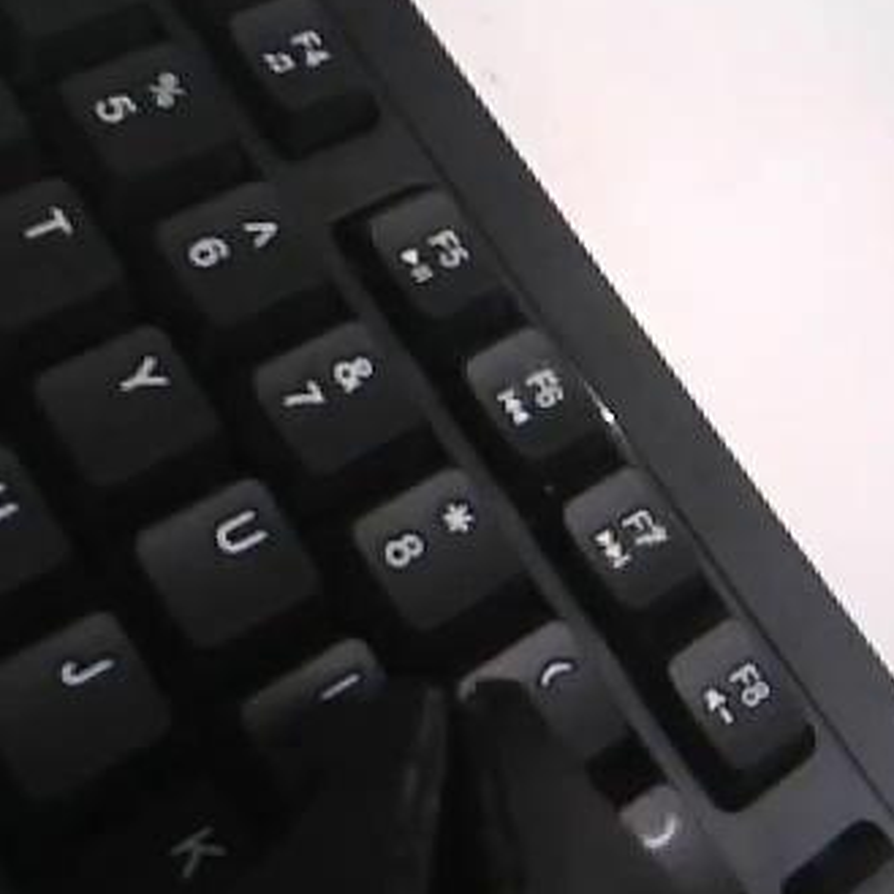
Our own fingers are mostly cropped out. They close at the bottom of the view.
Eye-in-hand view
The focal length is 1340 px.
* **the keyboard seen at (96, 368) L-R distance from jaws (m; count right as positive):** -0.03
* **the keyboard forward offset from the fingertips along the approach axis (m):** 0.03
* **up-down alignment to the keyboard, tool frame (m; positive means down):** -0.04
